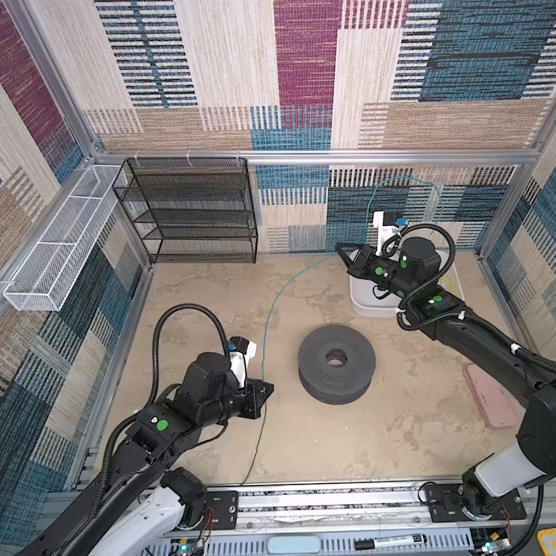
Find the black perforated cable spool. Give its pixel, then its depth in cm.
(348, 383), 86.1 cm
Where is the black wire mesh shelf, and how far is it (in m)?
(181, 210), 1.127 m
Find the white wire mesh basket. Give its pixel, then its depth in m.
(36, 285), 0.702 m
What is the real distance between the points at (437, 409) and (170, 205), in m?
0.980
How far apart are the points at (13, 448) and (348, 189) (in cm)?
102.3
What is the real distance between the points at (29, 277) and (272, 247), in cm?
72.0
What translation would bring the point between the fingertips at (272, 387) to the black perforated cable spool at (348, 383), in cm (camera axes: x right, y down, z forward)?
17.5, 2.6, 12.8
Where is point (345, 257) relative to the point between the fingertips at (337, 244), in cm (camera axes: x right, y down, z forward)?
1.6, 3.1, -2.6
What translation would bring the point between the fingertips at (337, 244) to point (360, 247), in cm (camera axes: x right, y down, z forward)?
4.3, 1.2, -5.4
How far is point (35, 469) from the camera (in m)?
0.734
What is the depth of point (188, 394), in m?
0.542
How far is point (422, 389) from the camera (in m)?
0.923
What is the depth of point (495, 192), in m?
1.115
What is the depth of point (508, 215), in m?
1.140
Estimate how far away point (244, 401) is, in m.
0.635
